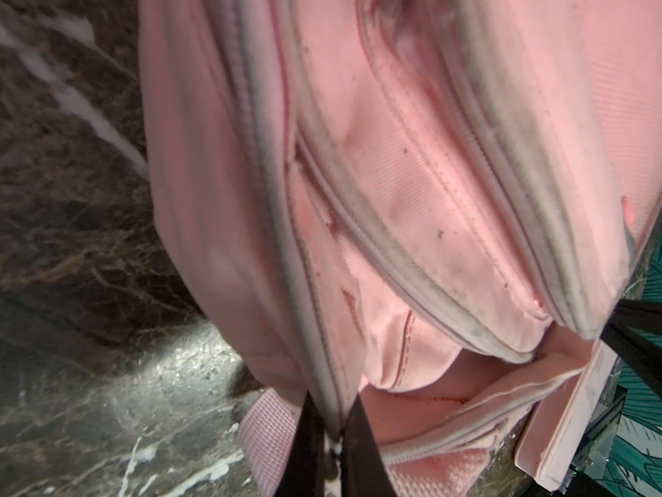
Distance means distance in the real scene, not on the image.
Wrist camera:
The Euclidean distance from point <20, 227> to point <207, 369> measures 3.0 in.
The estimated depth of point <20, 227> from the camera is 3.2 in.
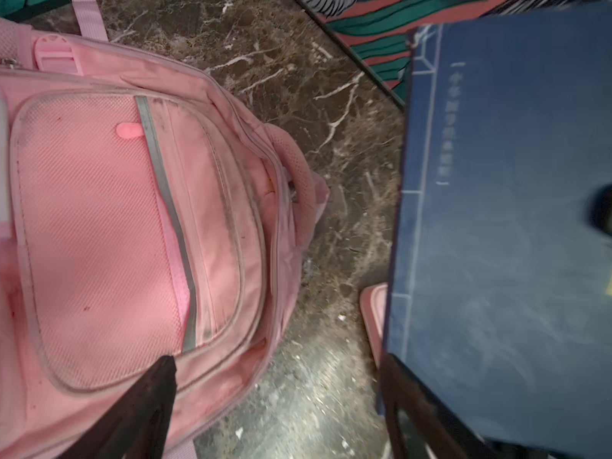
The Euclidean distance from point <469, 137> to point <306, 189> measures 6.5 in.
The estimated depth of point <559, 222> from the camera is 4.6 in.
